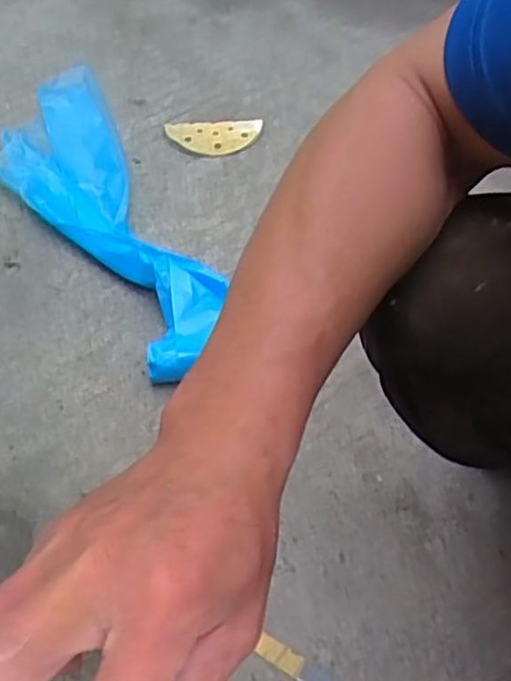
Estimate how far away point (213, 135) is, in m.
1.020
